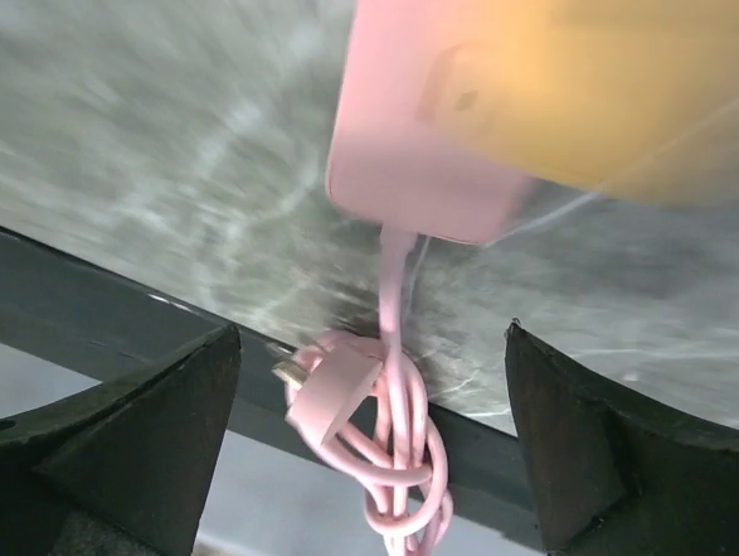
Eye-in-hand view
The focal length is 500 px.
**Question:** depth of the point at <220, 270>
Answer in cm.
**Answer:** 20.7 centimeters

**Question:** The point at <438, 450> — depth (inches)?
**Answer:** 9.2 inches

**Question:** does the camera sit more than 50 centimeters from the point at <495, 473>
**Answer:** No

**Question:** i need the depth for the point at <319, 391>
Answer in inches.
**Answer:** 6.6 inches

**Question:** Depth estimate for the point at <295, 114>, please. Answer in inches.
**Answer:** 5.6 inches

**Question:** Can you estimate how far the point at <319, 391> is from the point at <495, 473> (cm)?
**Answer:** 14.9 centimeters

